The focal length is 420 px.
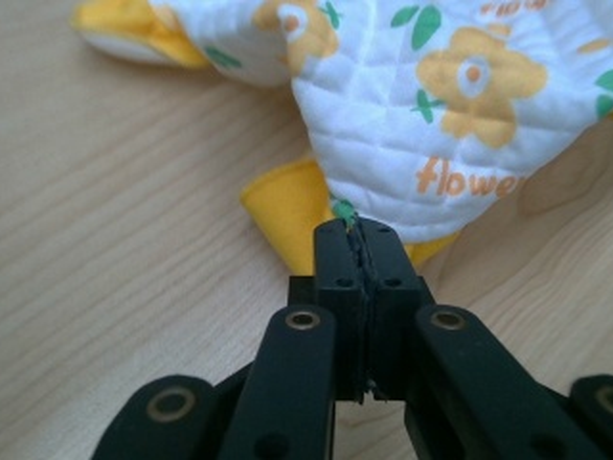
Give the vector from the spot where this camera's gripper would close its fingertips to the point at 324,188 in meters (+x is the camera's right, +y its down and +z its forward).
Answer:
(-0.005, -0.019, 0.007)

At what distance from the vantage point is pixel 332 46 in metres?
0.118

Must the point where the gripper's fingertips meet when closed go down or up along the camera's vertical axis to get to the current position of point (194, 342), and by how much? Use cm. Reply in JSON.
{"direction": "down", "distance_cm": 2.8}

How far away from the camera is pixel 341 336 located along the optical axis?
0.249 feet

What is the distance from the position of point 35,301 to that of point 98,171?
0.053 m

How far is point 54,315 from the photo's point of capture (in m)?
0.135

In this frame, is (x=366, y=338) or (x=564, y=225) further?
(x=564, y=225)

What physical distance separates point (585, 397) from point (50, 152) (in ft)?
0.611

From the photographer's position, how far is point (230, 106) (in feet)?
0.583

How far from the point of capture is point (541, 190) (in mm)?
158

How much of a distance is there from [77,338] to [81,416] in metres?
0.024

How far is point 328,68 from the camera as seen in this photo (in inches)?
4.64

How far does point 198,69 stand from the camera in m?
0.188

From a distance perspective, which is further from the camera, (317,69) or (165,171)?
(165,171)

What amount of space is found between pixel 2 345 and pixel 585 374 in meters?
0.182

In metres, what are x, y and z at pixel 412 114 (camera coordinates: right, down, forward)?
(0.030, -0.032, 0.116)

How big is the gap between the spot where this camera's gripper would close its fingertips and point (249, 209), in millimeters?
38

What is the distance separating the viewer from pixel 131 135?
170 mm

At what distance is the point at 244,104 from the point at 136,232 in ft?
0.232

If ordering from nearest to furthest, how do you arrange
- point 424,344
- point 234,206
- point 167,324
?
point 424,344 → point 167,324 → point 234,206

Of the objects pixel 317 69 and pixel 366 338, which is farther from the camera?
pixel 317 69

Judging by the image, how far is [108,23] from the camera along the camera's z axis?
0.176 m

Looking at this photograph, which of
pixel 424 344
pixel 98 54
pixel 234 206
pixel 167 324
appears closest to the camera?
pixel 424 344

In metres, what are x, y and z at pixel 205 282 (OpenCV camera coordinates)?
(-0.034, 0.018, 0.141)

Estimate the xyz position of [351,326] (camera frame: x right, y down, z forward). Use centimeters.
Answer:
(0.8, 1.8, 7.6)

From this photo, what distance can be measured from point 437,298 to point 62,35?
207mm

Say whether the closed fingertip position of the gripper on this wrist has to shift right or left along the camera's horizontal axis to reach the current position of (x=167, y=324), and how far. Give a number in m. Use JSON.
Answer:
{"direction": "left", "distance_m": 0.055}
